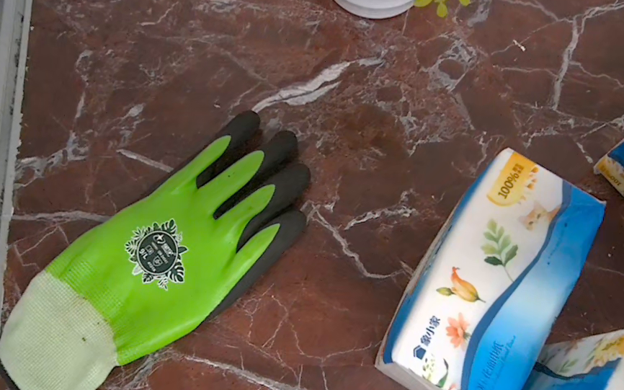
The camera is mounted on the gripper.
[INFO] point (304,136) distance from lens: 15.0 in
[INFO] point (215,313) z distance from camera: 12.9 in
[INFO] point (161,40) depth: 16.3 in
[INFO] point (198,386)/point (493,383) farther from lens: point (198,386)
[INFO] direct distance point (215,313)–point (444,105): 9.0 in
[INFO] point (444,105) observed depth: 15.3 in
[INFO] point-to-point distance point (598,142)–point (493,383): 9.1 in
